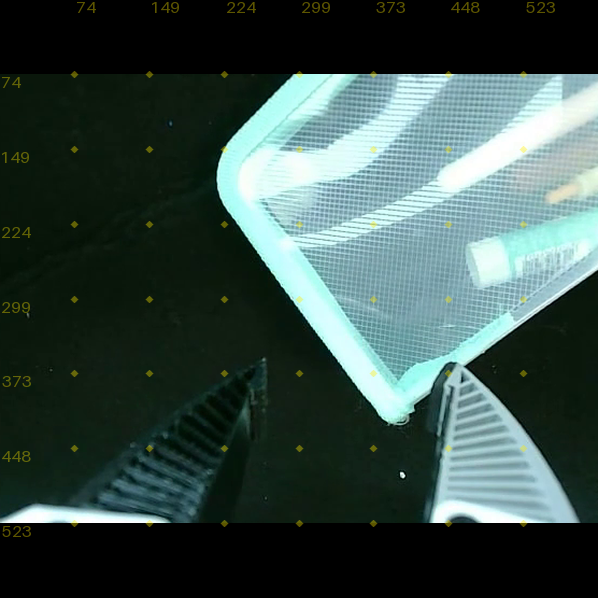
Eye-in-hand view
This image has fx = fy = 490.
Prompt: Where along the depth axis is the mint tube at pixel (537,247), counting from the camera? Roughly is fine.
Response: 20 cm

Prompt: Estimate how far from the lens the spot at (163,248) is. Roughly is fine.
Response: 21 cm

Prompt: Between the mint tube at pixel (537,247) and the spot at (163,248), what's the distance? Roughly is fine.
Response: 15 cm

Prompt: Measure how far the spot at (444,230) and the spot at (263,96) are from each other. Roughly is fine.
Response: 9 cm

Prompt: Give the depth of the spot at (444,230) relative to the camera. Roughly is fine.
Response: 20 cm

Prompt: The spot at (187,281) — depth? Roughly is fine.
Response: 21 cm

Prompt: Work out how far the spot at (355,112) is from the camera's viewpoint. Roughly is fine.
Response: 19 cm

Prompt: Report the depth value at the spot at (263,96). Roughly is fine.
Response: 19 cm

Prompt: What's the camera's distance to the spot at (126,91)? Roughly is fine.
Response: 19 cm

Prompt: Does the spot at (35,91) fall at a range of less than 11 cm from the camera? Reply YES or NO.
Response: NO

